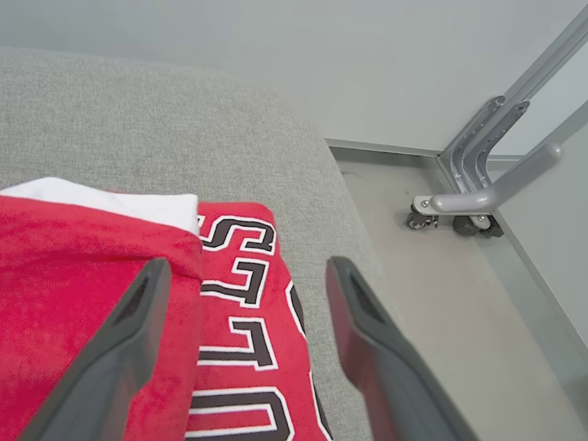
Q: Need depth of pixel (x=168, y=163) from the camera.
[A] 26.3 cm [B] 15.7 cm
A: A
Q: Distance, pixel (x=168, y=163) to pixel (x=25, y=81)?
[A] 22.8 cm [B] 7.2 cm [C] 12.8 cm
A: C
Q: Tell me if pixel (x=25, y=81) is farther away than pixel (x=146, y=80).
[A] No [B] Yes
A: A
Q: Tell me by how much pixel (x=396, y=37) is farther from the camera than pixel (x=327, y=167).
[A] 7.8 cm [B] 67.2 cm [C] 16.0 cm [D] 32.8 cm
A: D
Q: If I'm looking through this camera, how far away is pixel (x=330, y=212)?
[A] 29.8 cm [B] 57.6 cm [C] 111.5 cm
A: A
